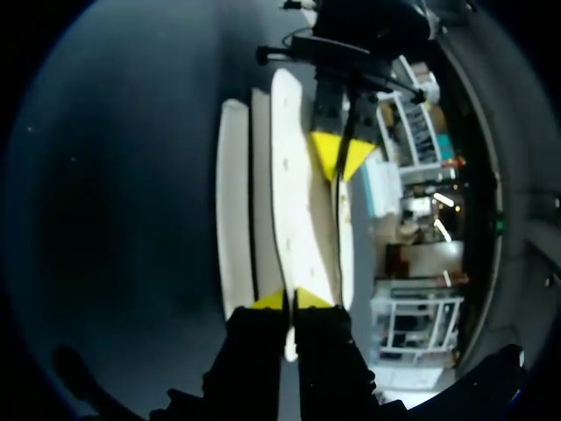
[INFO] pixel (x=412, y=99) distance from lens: 0.122m
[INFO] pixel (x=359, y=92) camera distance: 0.124m
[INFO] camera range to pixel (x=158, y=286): 0.085m
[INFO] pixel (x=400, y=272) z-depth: 3.736m
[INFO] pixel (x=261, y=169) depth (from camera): 0.145m
